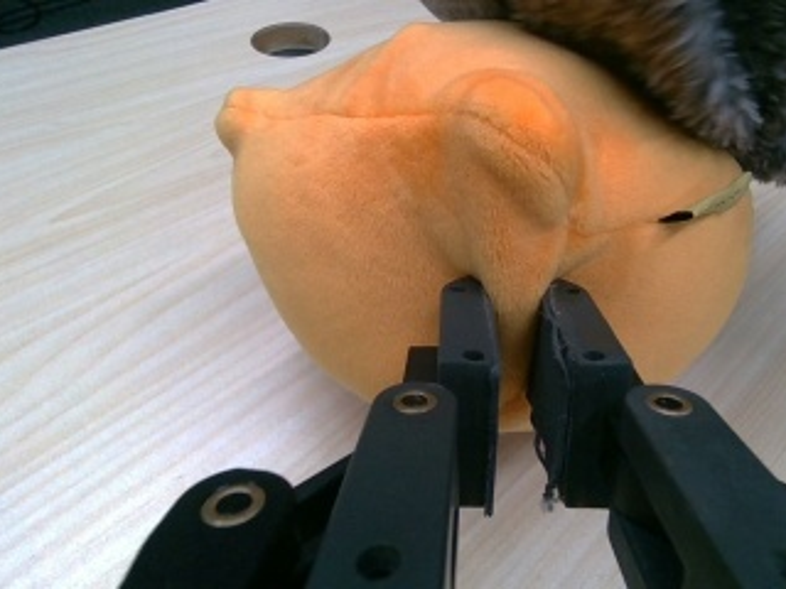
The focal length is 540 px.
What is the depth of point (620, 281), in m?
0.106
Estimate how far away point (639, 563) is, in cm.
6.7
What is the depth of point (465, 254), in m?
0.100
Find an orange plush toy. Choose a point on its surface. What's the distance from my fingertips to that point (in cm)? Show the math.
Where the fingertips would meet: pixel (510, 330), depth ≈ 11.4 cm
Orange plush toy: pixel (463, 158), depth ≈ 9.0 cm
Ahead = object depth - fingertip depth = 9.0 - 11.4 = -2.4 cm
Right of the fingertips ≈ -1.0 cm
Down from the fingertips ≈ -3.1 cm
Total distance = √(ahead² + right² + down²) = √((-2.4)² + (-1.0)² + (-3.1)²) = 4.0 cm
